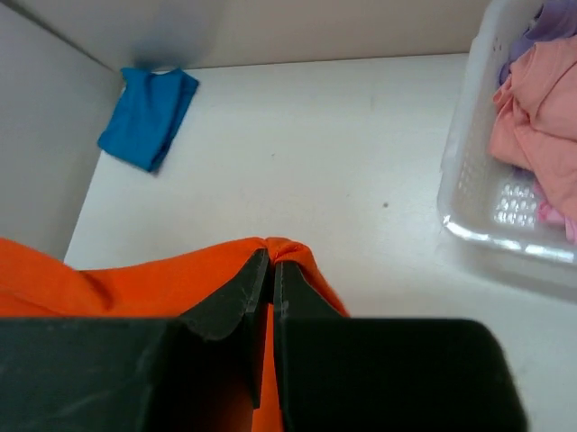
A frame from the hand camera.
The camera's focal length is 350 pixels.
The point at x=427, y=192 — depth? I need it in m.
0.444 m
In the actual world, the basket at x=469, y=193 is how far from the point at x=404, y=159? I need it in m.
0.123 m
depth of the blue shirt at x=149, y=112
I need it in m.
0.737 m
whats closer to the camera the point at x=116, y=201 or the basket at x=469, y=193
the basket at x=469, y=193
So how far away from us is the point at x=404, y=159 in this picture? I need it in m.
0.470 m
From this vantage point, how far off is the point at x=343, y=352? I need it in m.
0.032 m
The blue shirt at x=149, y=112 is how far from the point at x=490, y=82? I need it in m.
0.630 m
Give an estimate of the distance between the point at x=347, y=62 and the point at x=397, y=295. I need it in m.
0.367 m
